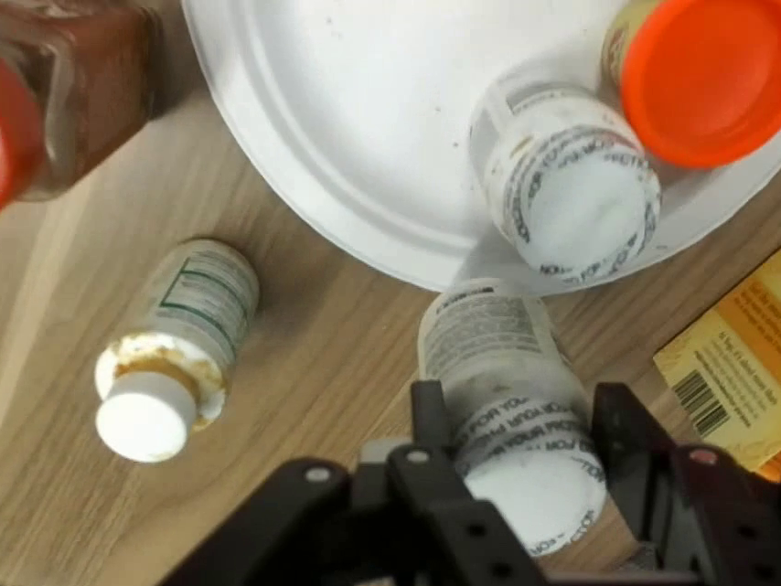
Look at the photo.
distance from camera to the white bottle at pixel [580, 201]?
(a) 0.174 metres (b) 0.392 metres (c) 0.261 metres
(a)
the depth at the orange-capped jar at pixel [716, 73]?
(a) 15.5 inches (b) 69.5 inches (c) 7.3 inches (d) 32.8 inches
(c)
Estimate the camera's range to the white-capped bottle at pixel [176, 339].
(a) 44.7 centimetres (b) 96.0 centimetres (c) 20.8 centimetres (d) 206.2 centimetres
(c)
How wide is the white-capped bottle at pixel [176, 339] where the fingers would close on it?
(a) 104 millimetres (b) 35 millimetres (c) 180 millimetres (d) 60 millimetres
(b)
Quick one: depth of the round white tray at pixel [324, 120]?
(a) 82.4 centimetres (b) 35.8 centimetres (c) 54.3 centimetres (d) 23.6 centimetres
(d)
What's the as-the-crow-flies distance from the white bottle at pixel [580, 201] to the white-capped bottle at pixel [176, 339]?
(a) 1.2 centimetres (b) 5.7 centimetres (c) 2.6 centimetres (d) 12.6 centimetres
(d)
